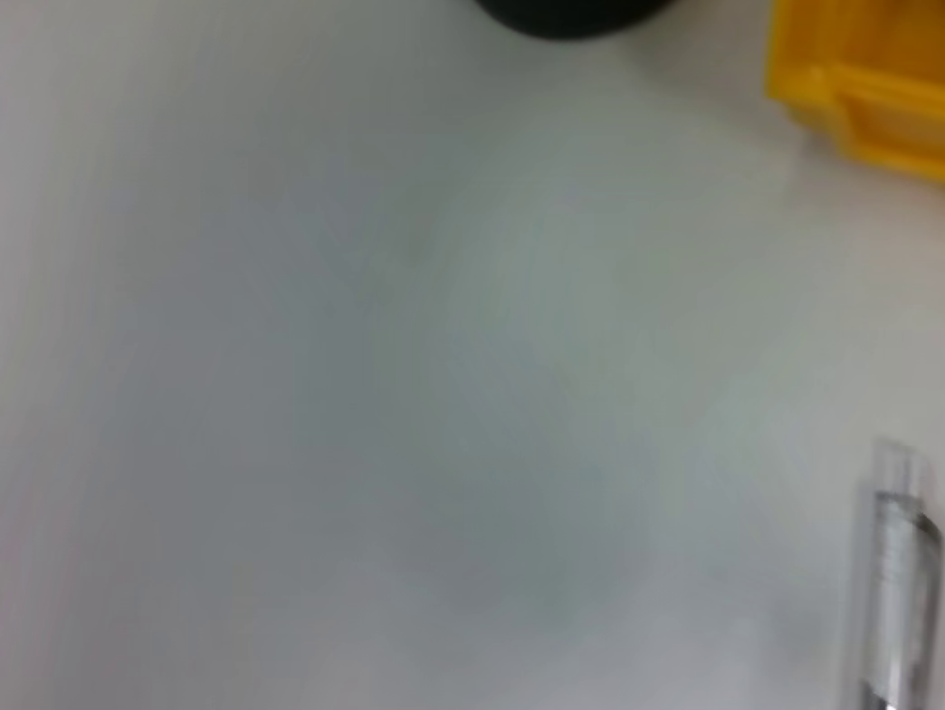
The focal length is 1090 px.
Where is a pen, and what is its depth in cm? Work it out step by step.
Location: (900, 591)
Edges: (870, 588), (939, 593)
Size in the image = sqrt((939 - 870)^2 + (593 - 588)^2) = 69 px
Real size ≈ 1.5 cm
Distance from the camera = focal length * real size / size in the image = 1090 * 1.5 / 69 = 23.7 cm
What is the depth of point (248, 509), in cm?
29.8
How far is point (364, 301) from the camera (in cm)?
30.1
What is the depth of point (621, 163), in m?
0.29
